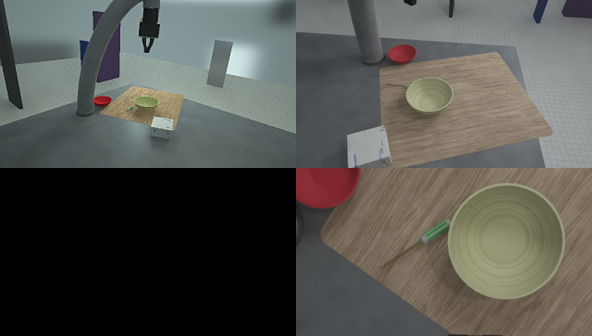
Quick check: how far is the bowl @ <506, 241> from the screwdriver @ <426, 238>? 4.3 inches
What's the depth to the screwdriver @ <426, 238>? 17.9 inches
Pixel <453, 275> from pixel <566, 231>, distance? 6.5 inches
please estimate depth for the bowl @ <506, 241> 17.7 inches
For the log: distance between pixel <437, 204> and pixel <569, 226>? 7.1 inches
